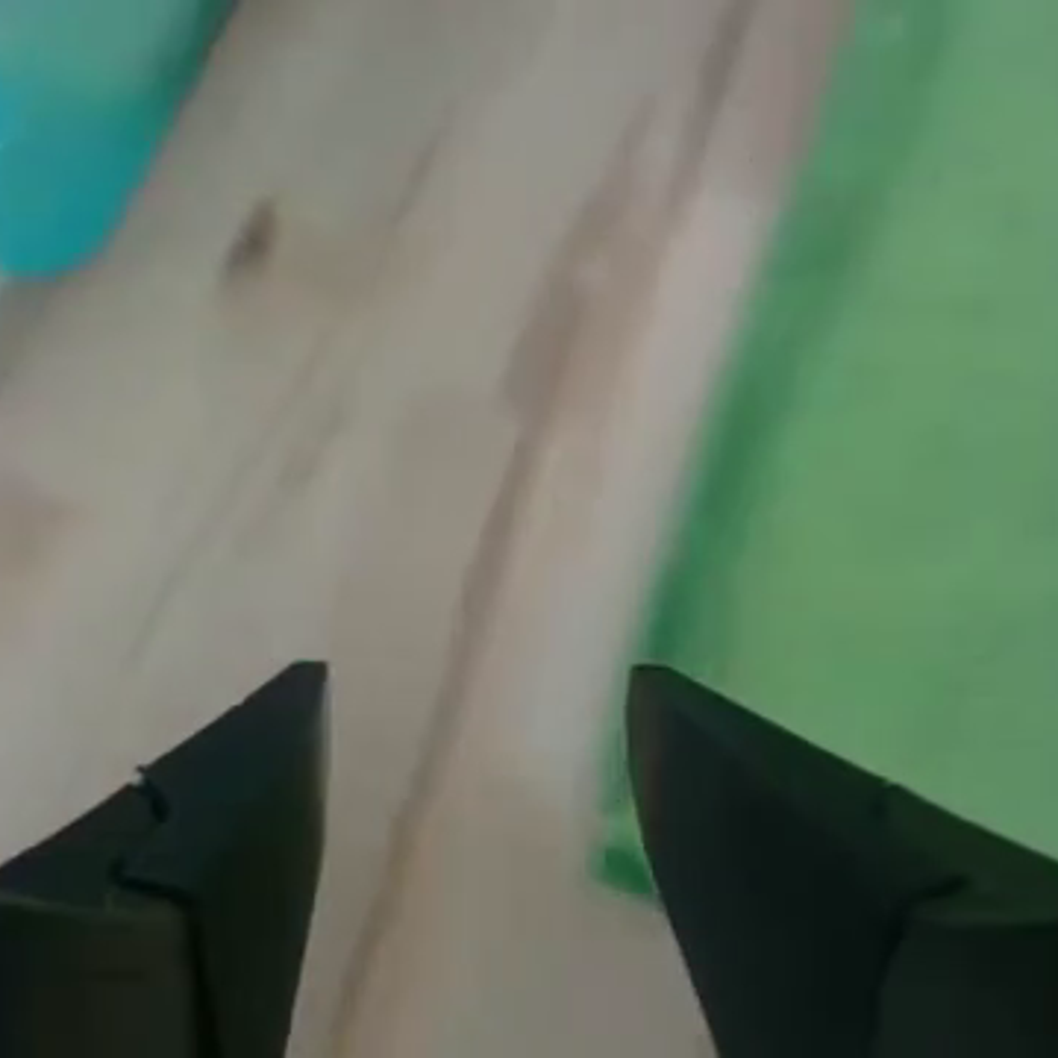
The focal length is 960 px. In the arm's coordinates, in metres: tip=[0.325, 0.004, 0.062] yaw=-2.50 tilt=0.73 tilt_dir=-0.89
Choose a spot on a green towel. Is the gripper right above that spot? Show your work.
Green towel: at (994, 583)
Going straight down, the gripper lands at: (464, 775)
Offset right in the image ≈ 0.095 m
Offset up in the image ≈ 0.032 m
Image right, in the arm's axes = (cos(yaw), sin(yaw)) = (cos(-2.50), sin(-2.50)) = (-0.801, -0.598)
Image up, in the arm's axes = (-sin(yaw), cos(yaw)) = (0.598, -0.801)
Move = offset right · image right + offset up · image up = 0.095 · (-0.801, -0.598) + 0.032 · (0.598, -0.801) = (-0.057, -0.082) m
Goal = tip + move = (0.325, 0.004) + (-0.057, -0.082) = (0.268, -0.078) m
Distance to move = √((-0.057)² + (-0.082)²) = 0.100 m
Lined up (within 0.02 m)? 0.100 ≥ 0.02, so no
